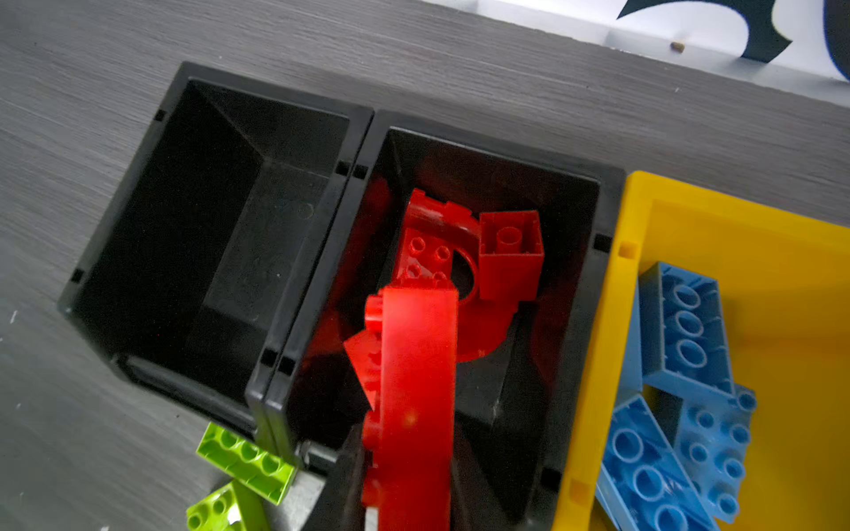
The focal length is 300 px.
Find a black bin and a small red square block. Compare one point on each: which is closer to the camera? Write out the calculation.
Black bin: at (184, 292), depth ≈ 20.2 cm
Small red square block: at (511, 236), depth ≈ 16.2 cm
Comparison: 16.2 < 20.2
Answer: small red square block
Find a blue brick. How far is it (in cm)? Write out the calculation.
Pixel: (683, 328)
Edge pixels: (683, 269), (689, 396)
Size in pixels = √((689 - 683)² + (396 - 269)²) = 127 px
Real size ≈ 6.3 cm
Depth = focal length × real size / size in pixels = 300 × 6.3 / 127 = 14.9 cm
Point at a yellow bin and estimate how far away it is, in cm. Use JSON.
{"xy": [751, 246], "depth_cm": 13.3}
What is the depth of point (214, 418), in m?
0.17
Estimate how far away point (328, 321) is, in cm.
13.9
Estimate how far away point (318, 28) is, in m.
0.27
